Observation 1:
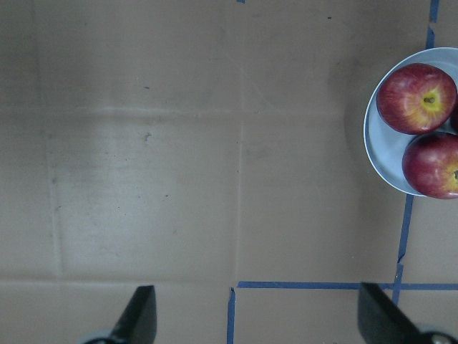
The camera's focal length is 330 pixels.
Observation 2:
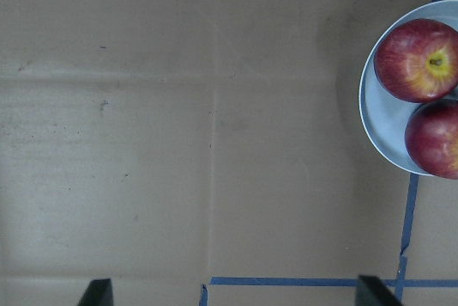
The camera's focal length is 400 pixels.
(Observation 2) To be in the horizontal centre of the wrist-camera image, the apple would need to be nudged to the left.
